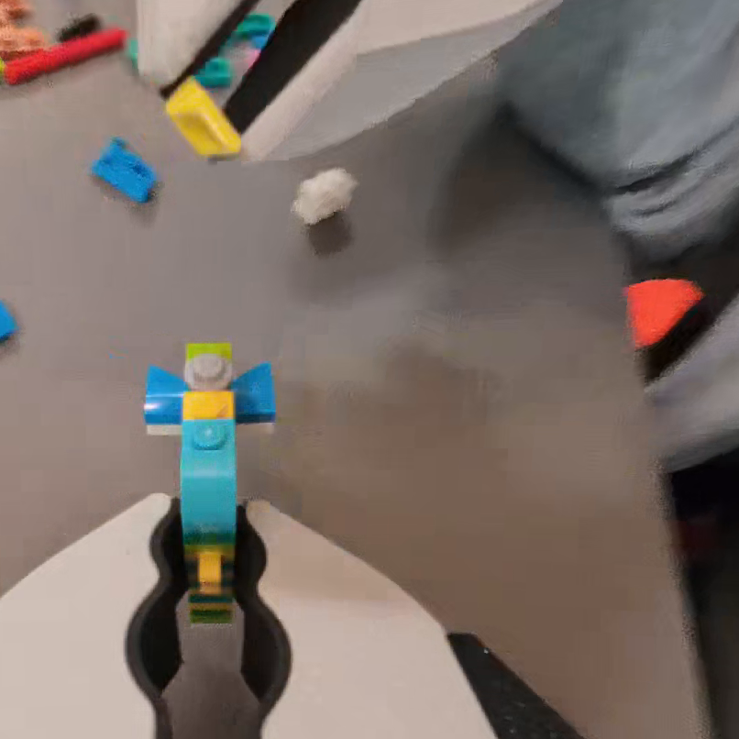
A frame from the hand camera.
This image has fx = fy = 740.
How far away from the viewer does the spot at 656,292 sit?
Estimated at 381 mm.
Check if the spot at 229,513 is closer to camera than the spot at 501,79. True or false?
True
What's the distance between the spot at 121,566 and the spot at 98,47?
It comes to 198 mm.
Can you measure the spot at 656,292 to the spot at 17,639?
It's about 347 mm.
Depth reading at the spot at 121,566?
I'd say 98 mm.
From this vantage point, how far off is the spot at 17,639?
Somewhere near 80 mm.
